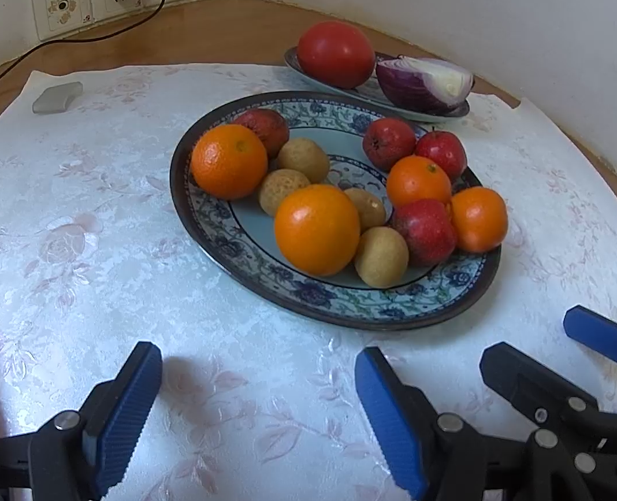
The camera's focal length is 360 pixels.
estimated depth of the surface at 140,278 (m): 0.135
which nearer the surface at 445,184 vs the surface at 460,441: surface at 460,441
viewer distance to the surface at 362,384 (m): 0.113
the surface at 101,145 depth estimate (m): 0.186
